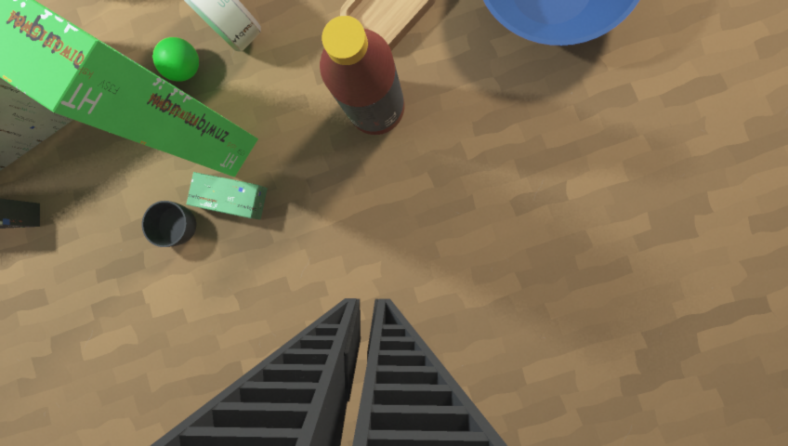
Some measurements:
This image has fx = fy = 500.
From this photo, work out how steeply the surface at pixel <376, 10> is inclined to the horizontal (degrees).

0

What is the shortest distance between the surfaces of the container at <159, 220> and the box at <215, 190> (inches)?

0.2

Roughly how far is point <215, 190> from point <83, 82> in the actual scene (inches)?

8.4

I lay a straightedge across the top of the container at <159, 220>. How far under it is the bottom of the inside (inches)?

0.9

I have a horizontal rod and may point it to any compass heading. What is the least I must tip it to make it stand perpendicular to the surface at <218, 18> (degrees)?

46

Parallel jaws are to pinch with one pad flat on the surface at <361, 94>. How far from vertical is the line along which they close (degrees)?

64

